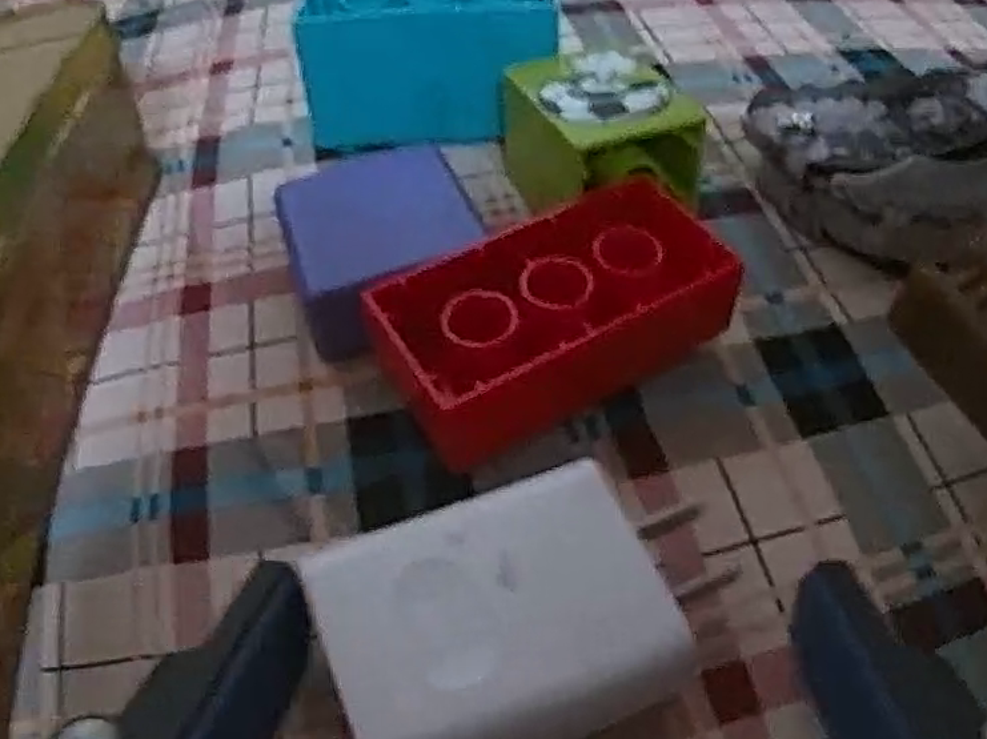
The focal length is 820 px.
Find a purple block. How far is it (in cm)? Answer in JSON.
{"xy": [373, 239], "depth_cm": 15.5}
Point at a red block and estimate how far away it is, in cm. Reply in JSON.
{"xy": [553, 325], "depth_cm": 14.2}
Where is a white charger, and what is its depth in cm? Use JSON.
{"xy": [493, 638], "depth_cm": 10.3}
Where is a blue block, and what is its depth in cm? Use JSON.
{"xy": [426, 65], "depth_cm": 18.5}
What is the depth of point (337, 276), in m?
0.149
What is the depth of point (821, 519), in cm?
13.7
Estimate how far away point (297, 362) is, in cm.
16.0
